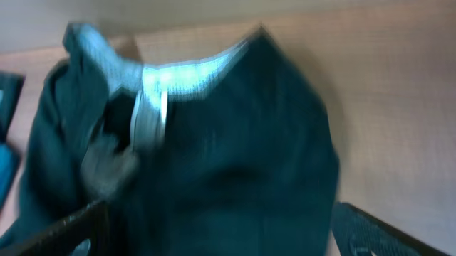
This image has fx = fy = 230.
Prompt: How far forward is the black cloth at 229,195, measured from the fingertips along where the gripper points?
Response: It's 0.137 meters.

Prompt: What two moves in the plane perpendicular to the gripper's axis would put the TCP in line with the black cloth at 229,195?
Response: The gripper should go 0.003 meters to the right and 0.110 meters down.

